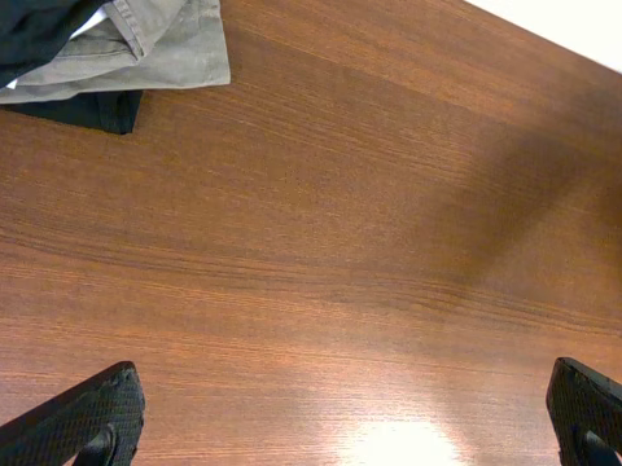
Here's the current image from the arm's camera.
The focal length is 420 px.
how far ahead of the gripper tips is the black garment @ x=11, y=31 along its axis
I need it in centimetres.
About 27.5 centimetres
how far ahead of the gripper tips is the khaki garment @ x=154, y=52 along its axis
I need it in centimetres.
About 34.9 centimetres
What's the planar correction from the current tool axis to the black garment @ x=11, y=31? I need it in centimetres.
25.3 centimetres to the left / 7.1 centimetres up
distance left right from fingers to the khaki garment @ x=154, y=52? I need it in centimetres.
18.0 centimetres to the left
up/down in my cam frame to face the khaki garment @ x=154, y=52
Up
